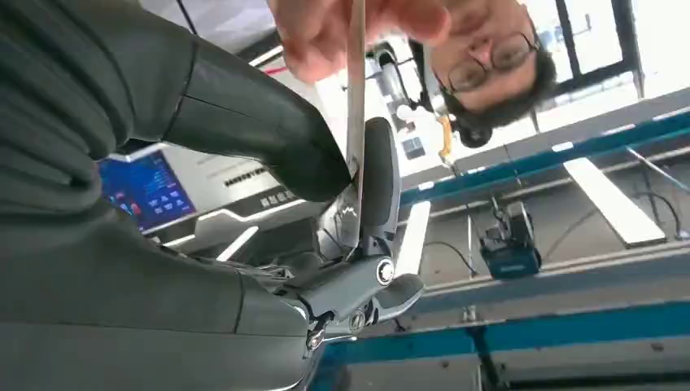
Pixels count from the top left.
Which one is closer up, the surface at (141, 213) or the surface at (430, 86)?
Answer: The surface at (430, 86)
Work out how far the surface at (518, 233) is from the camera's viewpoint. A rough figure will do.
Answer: 187 centimetres
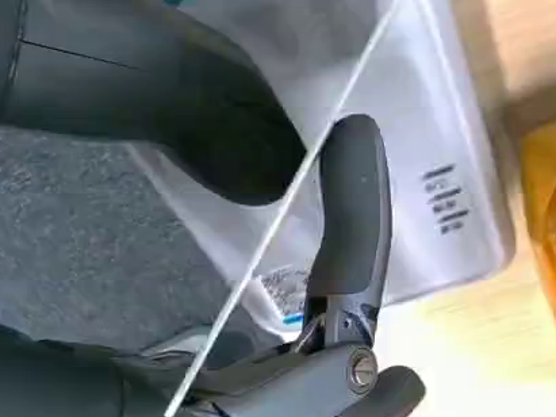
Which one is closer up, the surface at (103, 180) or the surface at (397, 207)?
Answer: The surface at (397, 207)
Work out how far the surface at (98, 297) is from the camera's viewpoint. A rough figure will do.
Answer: 137 centimetres
